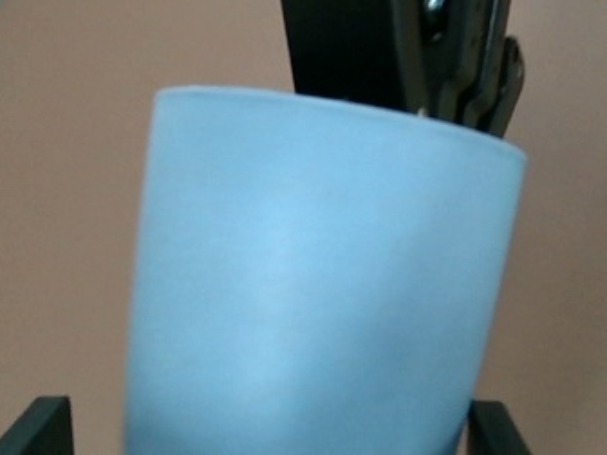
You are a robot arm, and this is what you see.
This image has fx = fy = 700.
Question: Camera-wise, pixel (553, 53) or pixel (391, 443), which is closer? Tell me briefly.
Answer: pixel (391, 443)

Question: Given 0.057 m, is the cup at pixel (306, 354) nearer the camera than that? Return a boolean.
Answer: False

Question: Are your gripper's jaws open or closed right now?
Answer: The two dark tips at the bottom of the view are spread well apart, so the gripper looks open.

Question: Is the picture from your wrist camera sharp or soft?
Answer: It is rather soft and slightly blurry, with little fine detail visible.

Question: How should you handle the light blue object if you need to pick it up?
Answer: Grip it gently and evenly, because squeezing too hard could deform it if its walls are thin.

